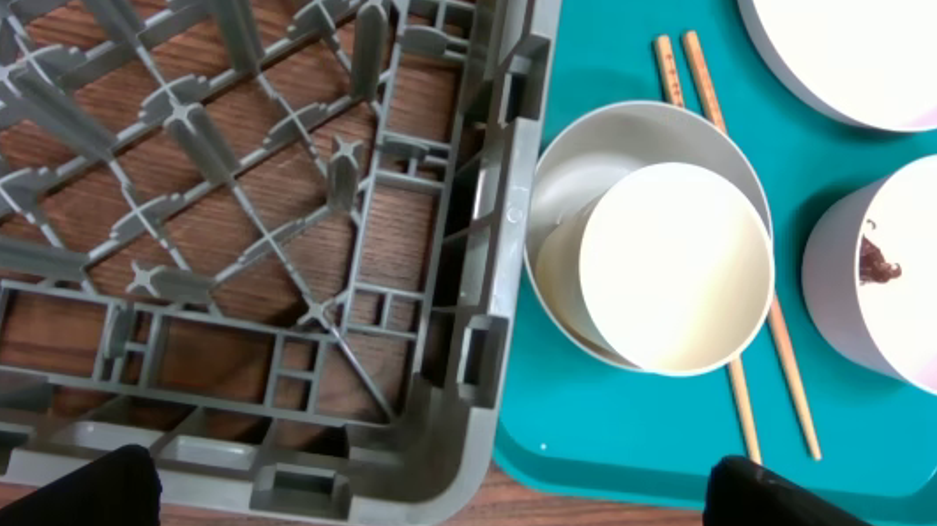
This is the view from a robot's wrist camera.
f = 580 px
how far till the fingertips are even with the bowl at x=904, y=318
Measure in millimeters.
~195 mm

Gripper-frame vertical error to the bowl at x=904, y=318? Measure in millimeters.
Down 84 mm

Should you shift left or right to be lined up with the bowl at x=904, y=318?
Right

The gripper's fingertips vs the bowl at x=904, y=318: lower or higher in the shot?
Lower

